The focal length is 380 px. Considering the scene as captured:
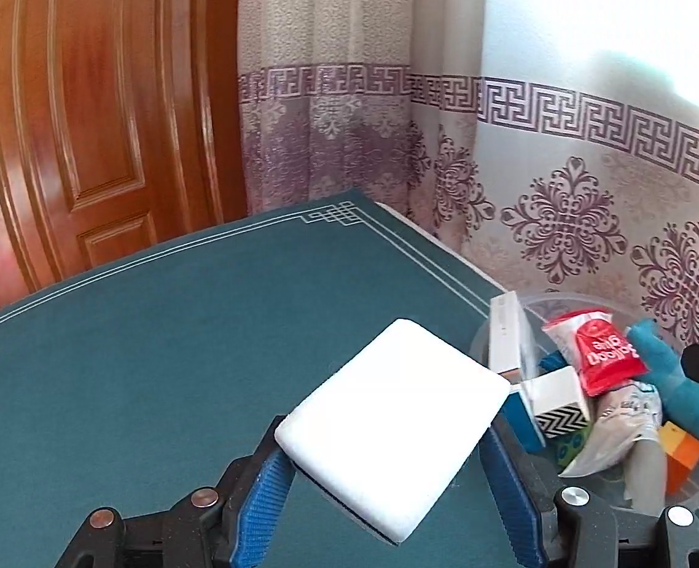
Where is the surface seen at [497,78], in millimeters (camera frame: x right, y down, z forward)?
(135, -203, 308)

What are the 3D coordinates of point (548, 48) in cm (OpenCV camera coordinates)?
(17.7, -22.9, 27.1)

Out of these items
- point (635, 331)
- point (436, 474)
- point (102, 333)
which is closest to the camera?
point (436, 474)

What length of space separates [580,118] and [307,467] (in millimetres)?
377

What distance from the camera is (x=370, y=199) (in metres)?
0.60

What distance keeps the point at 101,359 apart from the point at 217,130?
0.63 metres

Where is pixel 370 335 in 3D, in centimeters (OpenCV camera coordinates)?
(1.8, 4.4, 32.3)

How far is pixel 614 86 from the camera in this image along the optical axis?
0.26 meters

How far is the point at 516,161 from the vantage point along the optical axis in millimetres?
337

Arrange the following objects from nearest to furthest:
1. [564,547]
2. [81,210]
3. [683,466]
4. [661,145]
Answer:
[564,547]
[683,466]
[661,145]
[81,210]

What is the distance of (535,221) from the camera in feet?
1.18

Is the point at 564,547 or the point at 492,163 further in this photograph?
the point at 492,163

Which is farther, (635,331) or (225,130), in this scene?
(225,130)

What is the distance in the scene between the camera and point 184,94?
69.8 centimetres

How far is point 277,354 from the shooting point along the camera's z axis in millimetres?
308

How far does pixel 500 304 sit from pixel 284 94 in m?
0.40

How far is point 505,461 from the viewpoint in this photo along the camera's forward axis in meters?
0.09

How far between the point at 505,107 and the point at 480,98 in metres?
0.03

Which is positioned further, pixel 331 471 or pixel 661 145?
pixel 661 145

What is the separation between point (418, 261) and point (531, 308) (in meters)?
0.15

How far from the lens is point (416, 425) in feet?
0.31

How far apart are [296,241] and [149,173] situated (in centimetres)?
50.7

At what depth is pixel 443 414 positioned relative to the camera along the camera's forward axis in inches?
3.86
